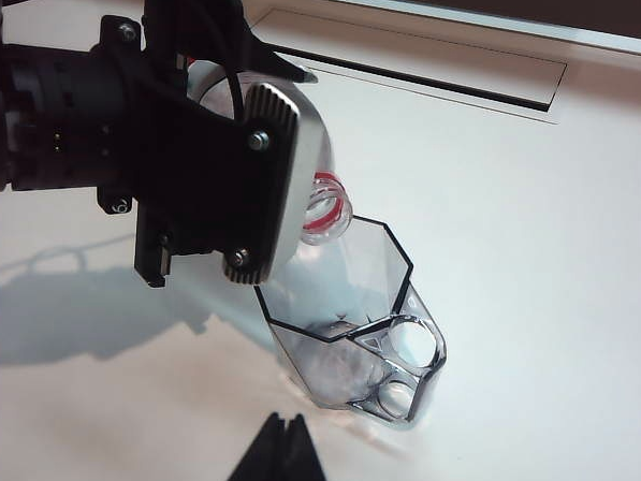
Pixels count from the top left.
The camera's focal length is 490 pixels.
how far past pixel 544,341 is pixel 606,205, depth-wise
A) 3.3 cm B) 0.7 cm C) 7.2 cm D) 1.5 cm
C)
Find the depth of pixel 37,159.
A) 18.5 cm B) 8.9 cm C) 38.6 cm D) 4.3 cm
A)
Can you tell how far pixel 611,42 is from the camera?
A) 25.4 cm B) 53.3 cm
B)
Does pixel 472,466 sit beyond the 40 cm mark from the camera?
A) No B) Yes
A)
